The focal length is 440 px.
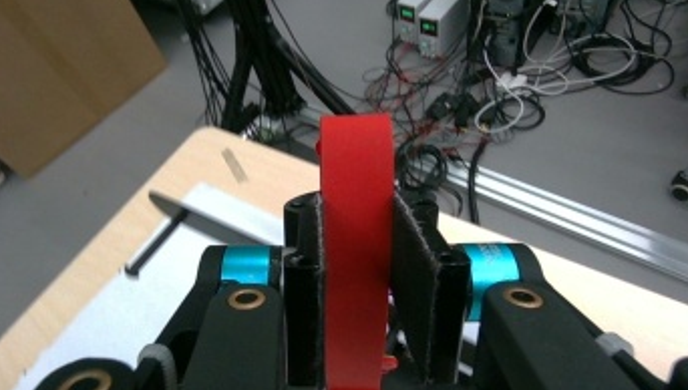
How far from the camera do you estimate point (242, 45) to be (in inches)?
48.13

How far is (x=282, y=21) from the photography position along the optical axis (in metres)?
1.817

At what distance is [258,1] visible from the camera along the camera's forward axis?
1.137m

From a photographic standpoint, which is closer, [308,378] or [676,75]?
[308,378]

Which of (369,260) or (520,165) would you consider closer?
(369,260)

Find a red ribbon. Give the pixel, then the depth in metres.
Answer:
(355,264), 0.100 metres

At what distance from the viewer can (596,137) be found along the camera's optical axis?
3.951ft

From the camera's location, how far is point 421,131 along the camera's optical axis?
1.296 m

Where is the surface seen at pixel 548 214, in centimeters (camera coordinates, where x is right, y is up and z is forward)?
(49.1, -4.7, 109.2)

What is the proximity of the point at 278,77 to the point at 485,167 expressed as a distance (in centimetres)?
66.2

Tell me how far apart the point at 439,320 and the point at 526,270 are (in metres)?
0.019

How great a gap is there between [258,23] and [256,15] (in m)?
0.022

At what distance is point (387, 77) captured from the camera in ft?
4.914

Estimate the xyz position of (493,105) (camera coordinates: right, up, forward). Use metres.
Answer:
(0.427, 0.256, 1.299)

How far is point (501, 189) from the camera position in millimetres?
1153

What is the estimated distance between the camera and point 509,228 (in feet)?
3.602

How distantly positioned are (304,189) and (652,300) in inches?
12.56

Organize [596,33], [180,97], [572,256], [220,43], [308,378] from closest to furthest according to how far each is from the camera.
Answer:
[308,378], [572,256], [596,33], [180,97], [220,43]
